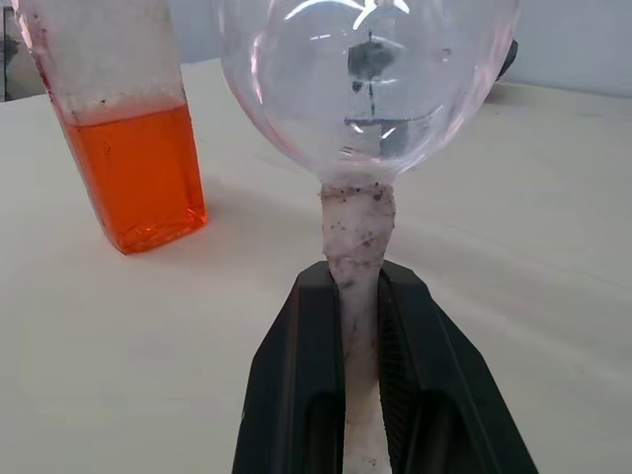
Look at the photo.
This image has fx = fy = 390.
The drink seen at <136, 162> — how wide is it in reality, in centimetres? 5.8 centimetres.
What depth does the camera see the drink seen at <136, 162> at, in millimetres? 200 millimetres.
